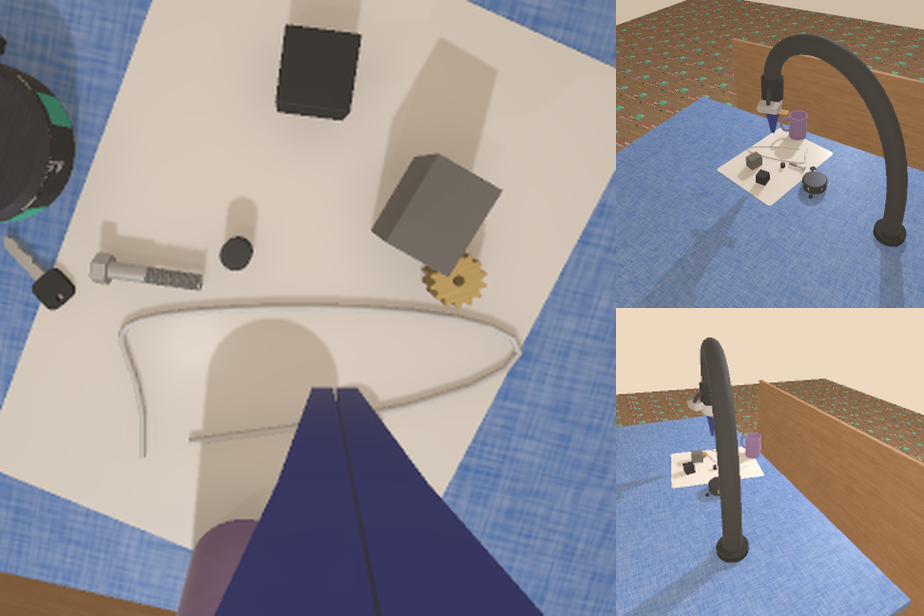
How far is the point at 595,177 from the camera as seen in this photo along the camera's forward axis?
0.255 meters

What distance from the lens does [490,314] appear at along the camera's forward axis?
277 millimetres

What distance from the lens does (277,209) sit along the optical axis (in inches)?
9.99

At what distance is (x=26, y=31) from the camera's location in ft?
0.720

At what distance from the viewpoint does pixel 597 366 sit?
0.290 meters

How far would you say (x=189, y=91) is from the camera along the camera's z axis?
0.762 ft
